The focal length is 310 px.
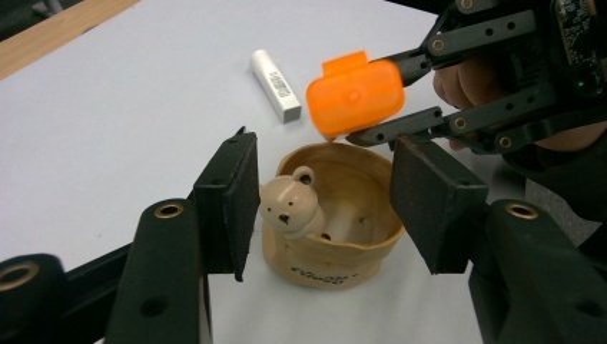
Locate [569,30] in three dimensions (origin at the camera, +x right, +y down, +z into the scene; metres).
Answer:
(0.113, -0.059, 0.130)

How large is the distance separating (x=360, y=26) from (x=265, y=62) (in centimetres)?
16.5

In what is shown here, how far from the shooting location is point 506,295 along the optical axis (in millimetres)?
68

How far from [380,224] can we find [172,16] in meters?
0.377

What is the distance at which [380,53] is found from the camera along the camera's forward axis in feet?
1.233

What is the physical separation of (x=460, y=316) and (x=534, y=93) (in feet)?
0.494

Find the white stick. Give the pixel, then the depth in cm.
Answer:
(275, 85), 30.3 cm

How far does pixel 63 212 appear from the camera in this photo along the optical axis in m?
0.235

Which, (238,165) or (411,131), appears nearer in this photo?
(238,165)

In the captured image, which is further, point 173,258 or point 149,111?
point 149,111

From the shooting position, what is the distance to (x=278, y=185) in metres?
0.142

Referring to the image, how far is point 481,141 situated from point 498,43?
0.044 meters

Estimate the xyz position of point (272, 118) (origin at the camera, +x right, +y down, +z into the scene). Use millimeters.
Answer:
(-29, -52, 305)

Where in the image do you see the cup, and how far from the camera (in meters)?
(344, 251), 0.156 meters

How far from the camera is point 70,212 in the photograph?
0.235 m

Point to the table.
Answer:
(108,129)

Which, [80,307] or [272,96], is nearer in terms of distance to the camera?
[80,307]

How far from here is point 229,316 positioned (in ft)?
0.659

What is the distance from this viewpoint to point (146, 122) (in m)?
0.292

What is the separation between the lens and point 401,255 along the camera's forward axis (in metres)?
0.231
